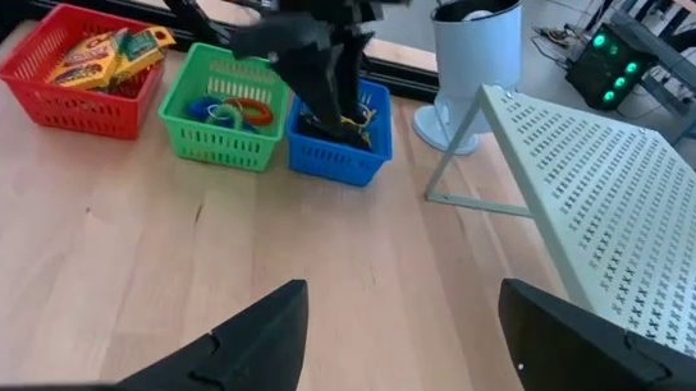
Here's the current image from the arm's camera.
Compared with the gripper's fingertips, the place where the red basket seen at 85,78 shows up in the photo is higher.
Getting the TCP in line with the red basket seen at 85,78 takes 28.8cm to the left and 5.0cm up.
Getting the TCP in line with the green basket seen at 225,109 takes 16.4cm to the left and 1.9cm up.
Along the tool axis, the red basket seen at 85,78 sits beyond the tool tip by 32.7cm.
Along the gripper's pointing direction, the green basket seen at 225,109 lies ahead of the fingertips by 35.7cm.
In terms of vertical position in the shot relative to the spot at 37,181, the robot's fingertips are further down.
